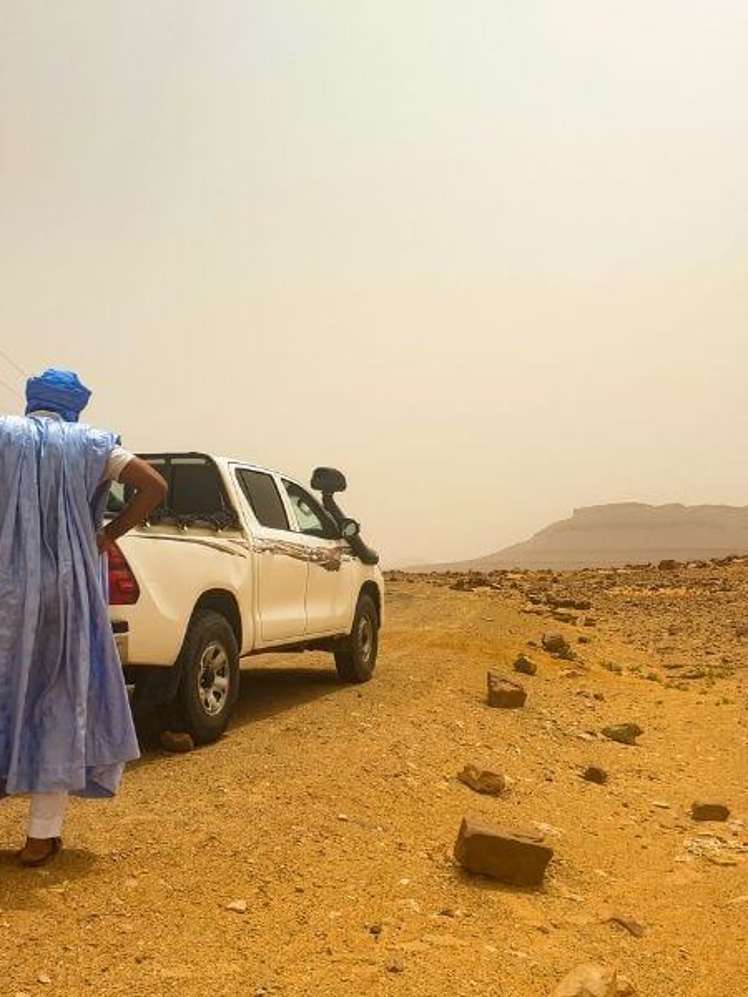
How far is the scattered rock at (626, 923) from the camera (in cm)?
417.6
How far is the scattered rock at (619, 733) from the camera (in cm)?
822.7
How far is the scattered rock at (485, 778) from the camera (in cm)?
615.6
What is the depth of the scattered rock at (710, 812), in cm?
598.0
